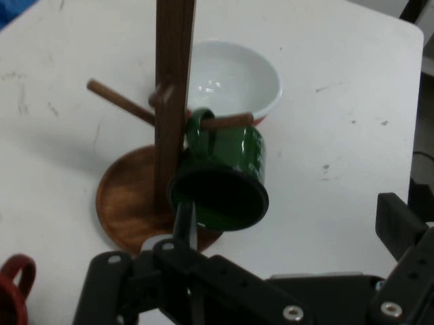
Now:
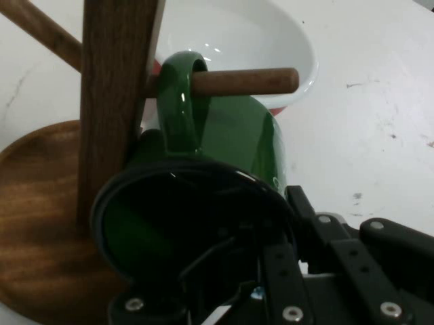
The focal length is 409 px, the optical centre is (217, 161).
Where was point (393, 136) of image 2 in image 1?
[353, 121]
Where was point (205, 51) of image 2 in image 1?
[211, 87]
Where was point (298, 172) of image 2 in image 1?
[284, 157]
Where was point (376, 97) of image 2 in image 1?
[339, 95]
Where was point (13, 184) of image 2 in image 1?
[115, 188]
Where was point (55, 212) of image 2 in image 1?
[140, 200]
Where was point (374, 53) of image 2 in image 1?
[336, 62]
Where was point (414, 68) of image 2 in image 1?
[369, 67]
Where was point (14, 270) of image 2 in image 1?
[126, 232]
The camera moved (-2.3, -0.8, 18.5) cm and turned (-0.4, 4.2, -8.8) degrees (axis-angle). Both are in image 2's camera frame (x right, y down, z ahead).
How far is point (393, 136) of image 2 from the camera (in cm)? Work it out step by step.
Match in image 1: (353, 121)
Lens distortion: small
Corrected for the turn = (353, 121) rotated by (0.4, -4.2, 8.8) degrees = (325, 138)
Parallax in x = 325 - 393 = -68 px
Pixels from centre = 325 - 217 = 108 px
Depth = (focal length × move right - pixels from centre × move ahead) / parallax = (409 × (-2.3) - 108 × 18.5) / (-68) = (-940.7 - 1998) / (-68) = -2938.7 / (-68) = 43.2 cm
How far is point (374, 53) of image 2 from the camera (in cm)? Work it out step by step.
Match in image 1: (336, 62)
Lens distortion: small
Corrected for the turn = (336, 62) rotated by (0.4, -4.2, 8.8) degrees = (318, 78)
Parallax in x = 318 - 374 = -56 px
Pixels from centre = 318 - 217 = 101 px
Depth = (focal length × move right - pixels from centre × move ahead) / parallax = (409 × (-2.3) - 101 × 18.5) / (-56) = (-940.7 - 1868.5) / (-56) = -2809.2 / (-56) = 50.2 cm
